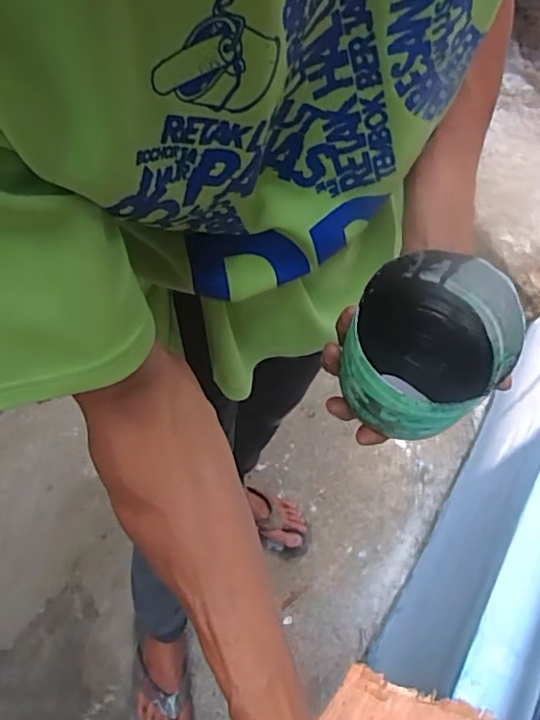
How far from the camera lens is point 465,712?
53.2cm

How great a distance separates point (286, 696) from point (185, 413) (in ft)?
0.623

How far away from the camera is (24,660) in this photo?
1.069 metres

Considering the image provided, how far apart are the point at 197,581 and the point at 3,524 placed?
1.026 metres

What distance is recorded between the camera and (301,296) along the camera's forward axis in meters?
0.502

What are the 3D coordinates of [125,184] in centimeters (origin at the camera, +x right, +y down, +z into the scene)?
(-6.4, -7.7, 24.3)

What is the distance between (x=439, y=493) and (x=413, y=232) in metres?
0.974

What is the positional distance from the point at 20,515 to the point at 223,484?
1014 mm

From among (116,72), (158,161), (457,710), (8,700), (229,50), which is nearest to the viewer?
(116,72)

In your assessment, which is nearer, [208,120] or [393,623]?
[208,120]

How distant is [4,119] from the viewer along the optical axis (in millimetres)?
187

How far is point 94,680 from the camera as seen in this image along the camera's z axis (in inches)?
41.61

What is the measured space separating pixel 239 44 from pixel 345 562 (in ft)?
3.707

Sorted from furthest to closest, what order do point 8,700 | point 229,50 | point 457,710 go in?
point 8,700 → point 457,710 → point 229,50

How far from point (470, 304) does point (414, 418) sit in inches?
3.60

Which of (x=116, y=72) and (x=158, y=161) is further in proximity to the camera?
(x=158, y=161)

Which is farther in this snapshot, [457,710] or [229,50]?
[457,710]

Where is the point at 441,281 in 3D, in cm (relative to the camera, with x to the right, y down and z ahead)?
(11.7, -5.3, 37.9)

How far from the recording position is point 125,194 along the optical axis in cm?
24.5

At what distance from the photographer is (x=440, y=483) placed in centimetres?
130.6

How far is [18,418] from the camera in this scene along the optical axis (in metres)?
1.318

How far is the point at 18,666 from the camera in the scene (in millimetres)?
1064

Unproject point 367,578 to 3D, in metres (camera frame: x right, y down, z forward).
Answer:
(0.207, 0.461, 1.171)
